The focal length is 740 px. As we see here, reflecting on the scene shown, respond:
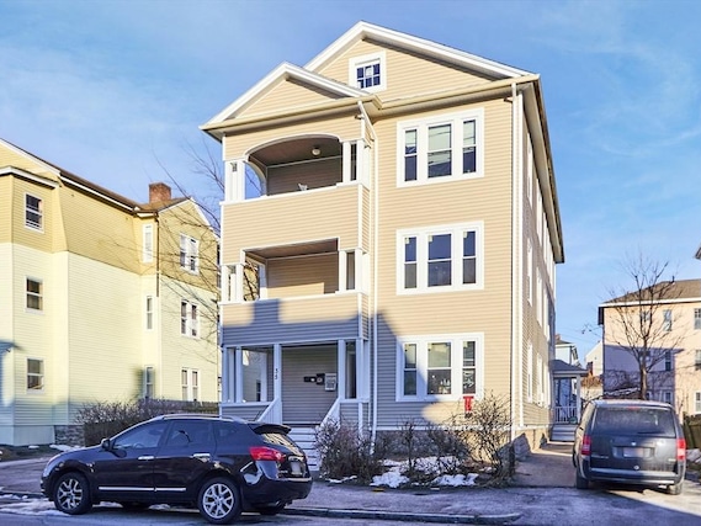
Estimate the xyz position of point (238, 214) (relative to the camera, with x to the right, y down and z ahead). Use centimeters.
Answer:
(-325, -140, 2154)

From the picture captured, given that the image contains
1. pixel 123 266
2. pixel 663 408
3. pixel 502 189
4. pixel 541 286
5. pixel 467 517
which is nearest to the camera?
pixel 467 517

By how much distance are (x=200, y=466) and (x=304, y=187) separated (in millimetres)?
13038

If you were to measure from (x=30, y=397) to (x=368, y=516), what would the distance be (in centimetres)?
1997

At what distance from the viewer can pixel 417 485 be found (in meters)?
14.2

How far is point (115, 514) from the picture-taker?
1156cm

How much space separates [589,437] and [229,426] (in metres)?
6.35

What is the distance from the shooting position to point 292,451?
11269mm

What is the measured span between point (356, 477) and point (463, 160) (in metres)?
9.04

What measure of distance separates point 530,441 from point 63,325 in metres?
18.1

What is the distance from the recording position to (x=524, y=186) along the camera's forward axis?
64.6ft

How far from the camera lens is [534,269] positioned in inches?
914

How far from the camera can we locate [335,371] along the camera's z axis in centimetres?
2181

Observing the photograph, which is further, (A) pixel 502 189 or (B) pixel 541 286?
(B) pixel 541 286

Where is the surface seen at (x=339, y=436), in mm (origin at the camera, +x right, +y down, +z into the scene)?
(-237, 3733, 15898)

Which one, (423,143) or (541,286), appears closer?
(423,143)

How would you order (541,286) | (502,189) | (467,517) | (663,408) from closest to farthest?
1. (467,517)
2. (663,408)
3. (502,189)
4. (541,286)

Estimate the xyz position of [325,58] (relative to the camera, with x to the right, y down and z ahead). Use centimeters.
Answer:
(-74, -612, 2214)

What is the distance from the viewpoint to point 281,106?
21448mm

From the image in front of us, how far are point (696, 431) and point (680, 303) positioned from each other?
28.1m

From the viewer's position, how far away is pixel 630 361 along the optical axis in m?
47.1

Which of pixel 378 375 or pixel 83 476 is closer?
pixel 83 476

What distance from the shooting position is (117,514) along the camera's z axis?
11572mm
